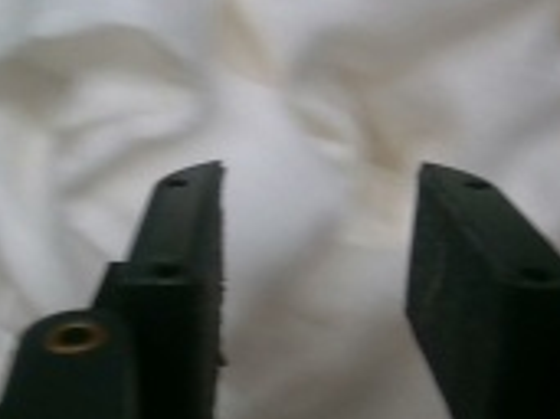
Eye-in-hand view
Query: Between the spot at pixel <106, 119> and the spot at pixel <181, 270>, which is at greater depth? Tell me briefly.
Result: Looks like the spot at pixel <106, 119>.
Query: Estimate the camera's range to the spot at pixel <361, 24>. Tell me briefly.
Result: Roughly 7.1 inches.
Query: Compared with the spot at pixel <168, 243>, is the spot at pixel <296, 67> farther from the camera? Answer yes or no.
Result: Yes
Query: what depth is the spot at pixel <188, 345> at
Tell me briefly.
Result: Depth: 3.0 inches.
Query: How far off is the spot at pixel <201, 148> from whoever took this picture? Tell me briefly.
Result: 6.8 inches, roughly.
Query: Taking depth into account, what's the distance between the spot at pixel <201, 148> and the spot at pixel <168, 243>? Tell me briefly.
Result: Roughly 3.6 inches.
